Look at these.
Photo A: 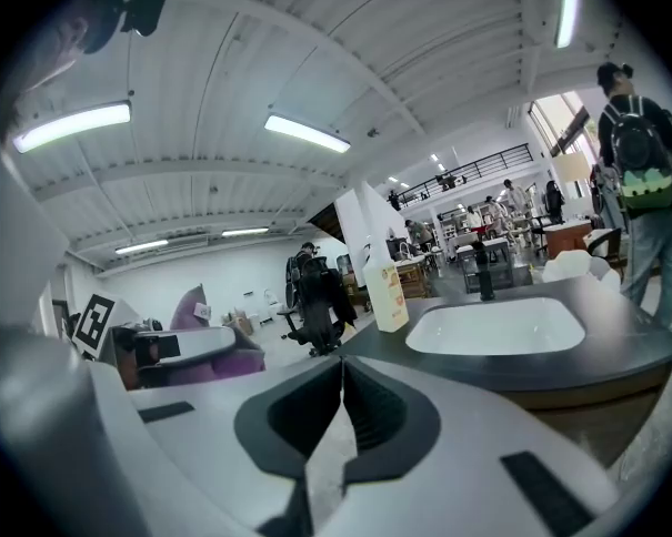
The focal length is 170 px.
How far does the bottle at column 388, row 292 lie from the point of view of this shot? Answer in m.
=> 0.5 meters
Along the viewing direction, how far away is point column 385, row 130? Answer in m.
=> 2.3 meters
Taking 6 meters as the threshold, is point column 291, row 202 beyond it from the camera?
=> no
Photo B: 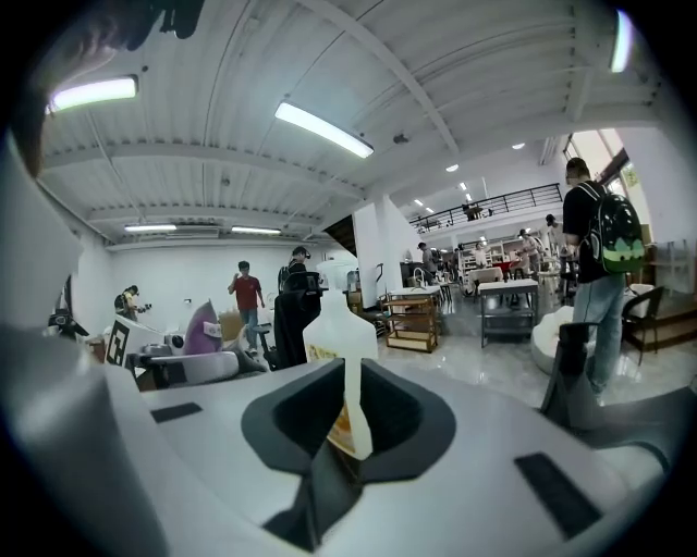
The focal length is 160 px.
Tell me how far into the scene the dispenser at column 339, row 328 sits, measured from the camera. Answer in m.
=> 0.2 meters
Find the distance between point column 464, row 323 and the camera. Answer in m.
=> 2.2 meters
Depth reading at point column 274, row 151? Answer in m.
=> 1.8 meters
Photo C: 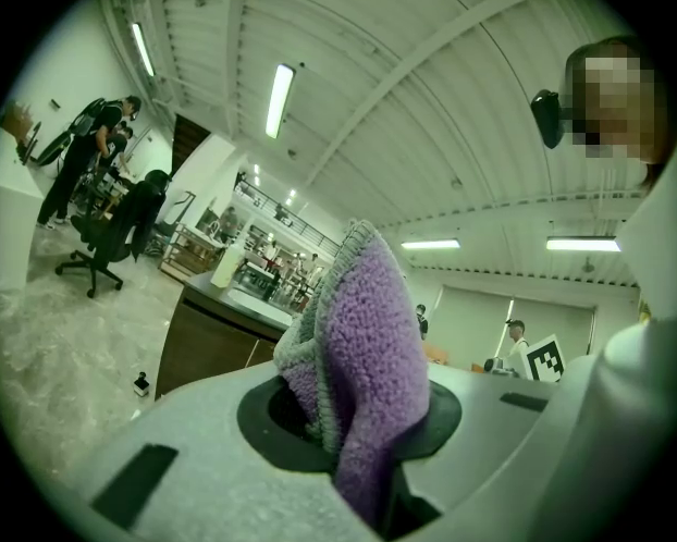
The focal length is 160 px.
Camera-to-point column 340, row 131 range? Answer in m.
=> 1.7 meters
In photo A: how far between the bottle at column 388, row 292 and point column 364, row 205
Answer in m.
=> 3.2 meters
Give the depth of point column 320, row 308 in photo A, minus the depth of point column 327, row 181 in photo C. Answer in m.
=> -1.7 meters
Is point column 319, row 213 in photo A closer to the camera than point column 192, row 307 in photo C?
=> no
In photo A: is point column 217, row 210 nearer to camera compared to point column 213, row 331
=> no
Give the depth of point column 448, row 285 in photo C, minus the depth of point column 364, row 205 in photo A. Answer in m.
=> 0.5 meters
